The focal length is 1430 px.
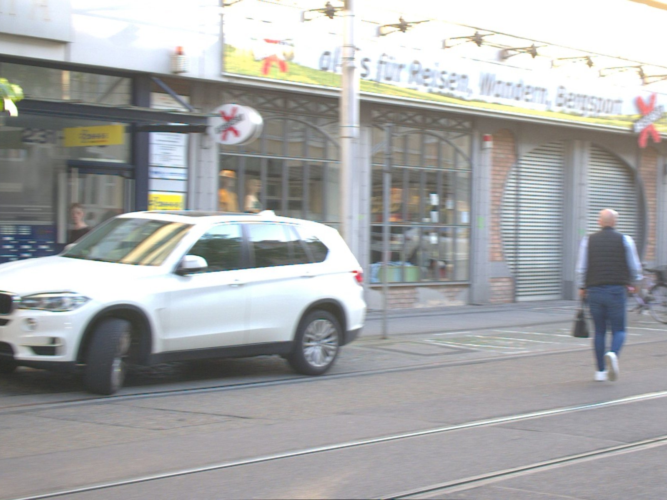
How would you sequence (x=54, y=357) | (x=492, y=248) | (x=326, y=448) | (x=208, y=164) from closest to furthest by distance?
(x=326, y=448) < (x=54, y=357) < (x=208, y=164) < (x=492, y=248)

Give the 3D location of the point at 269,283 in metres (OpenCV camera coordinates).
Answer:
(-0.68, 0.35, 15.02)

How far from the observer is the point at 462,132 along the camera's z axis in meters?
26.8

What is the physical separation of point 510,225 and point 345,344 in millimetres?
12742

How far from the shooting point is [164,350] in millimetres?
13801

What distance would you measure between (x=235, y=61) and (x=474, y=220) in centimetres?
776

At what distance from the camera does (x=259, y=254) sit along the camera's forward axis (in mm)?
15037

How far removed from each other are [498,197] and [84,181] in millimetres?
10385

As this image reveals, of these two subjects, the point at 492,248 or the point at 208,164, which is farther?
the point at 492,248

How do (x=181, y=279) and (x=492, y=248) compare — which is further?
(x=492, y=248)

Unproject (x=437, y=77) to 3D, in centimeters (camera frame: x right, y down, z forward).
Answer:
(184, -302, 2515)

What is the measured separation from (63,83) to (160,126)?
2285mm

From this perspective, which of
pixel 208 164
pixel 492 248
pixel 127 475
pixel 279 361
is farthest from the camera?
pixel 492 248

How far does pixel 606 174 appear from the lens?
31.1 meters

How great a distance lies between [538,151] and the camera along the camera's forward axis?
28.8 meters

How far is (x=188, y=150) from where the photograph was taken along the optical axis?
21.5 metres

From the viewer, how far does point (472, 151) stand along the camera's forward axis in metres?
27.6

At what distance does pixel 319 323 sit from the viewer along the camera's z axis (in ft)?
51.7

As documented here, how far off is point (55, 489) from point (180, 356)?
5.38 metres

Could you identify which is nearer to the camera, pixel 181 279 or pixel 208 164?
pixel 181 279

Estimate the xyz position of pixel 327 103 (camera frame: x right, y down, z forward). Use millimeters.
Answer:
(-108, -2365, 23185)

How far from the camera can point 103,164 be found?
70.0ft

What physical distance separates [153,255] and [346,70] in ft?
30.4
